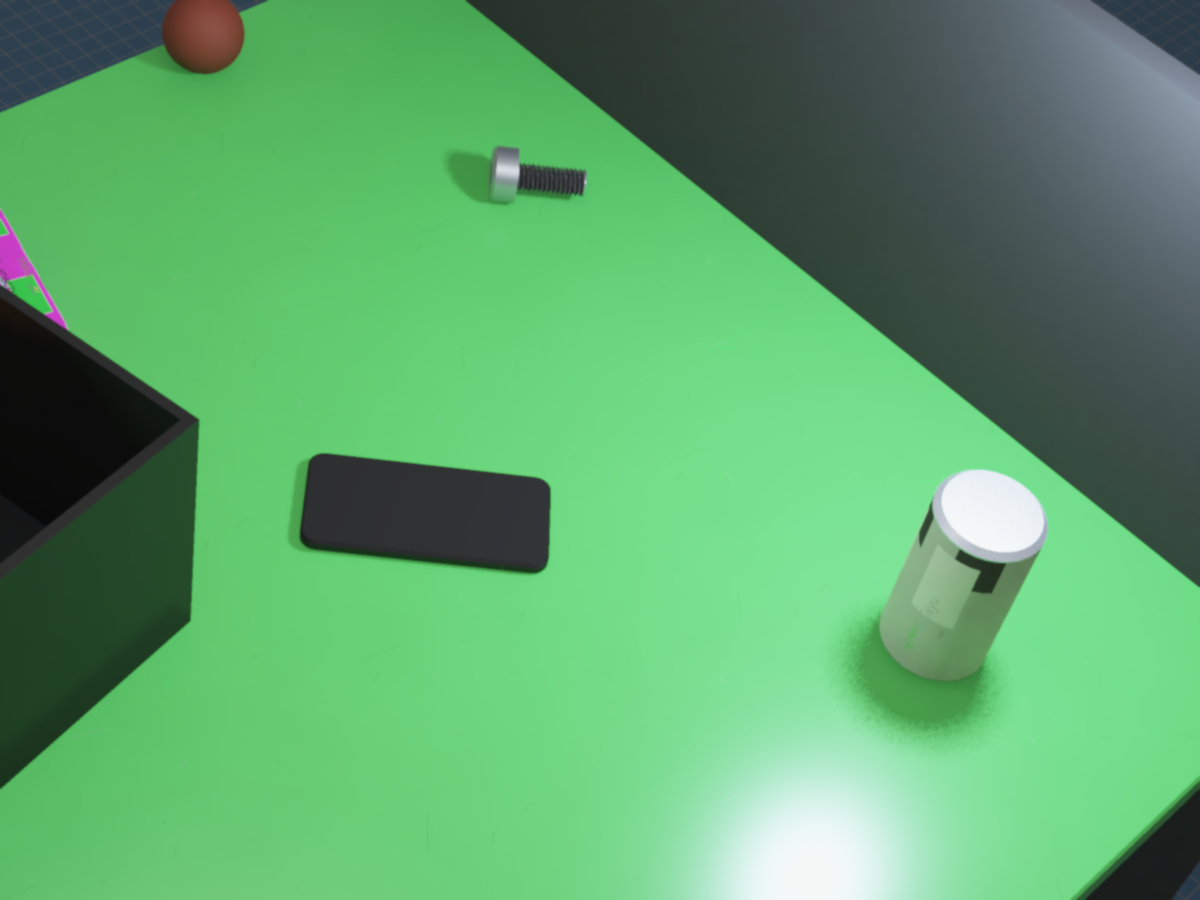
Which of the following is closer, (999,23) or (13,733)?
(13,733)

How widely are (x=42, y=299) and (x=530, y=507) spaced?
31.0 cm

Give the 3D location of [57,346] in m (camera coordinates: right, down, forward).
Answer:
(-0.278, -0.053, 1.105)

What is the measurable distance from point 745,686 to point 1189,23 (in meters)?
1.964

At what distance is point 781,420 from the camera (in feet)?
4.537

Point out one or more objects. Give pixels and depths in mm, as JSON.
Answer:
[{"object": "ball", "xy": [203, 34], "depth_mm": 1468}, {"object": "can", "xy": [962, 574], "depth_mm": 1189}]

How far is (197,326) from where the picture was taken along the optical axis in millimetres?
1352

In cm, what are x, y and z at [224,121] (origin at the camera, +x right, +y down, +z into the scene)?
(-25.8, -22.6, 148.1)

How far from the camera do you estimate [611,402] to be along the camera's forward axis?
53.86 inches

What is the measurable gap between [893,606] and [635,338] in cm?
27.1

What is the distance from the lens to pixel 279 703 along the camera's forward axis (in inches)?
46.38

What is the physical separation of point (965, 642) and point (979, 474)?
0.099 meters

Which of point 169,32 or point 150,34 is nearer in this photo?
point 169,32

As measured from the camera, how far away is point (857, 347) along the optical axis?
143.9 centimetres

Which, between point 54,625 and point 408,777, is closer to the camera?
point 54,625

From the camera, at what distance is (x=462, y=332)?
1387 millimetres

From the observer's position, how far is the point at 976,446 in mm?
1397

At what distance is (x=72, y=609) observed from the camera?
3.522 ft
